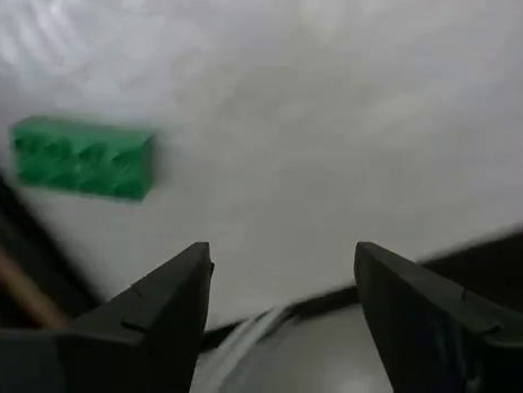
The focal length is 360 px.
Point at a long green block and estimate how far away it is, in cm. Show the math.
Pixel: (84, 158)
Endpoints: (77, 192), (86, 123)
Span in the image = √((86 - 77)² + (192 - 123)²) = 70 px
Physical span ≈ 3.6 cm
Distance from the camera = focal length · physical span / span in the image = 360 · 3.6 / 70 = 18.5 cm
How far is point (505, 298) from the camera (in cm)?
22.7
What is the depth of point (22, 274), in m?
0.220
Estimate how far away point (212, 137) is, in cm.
18.9
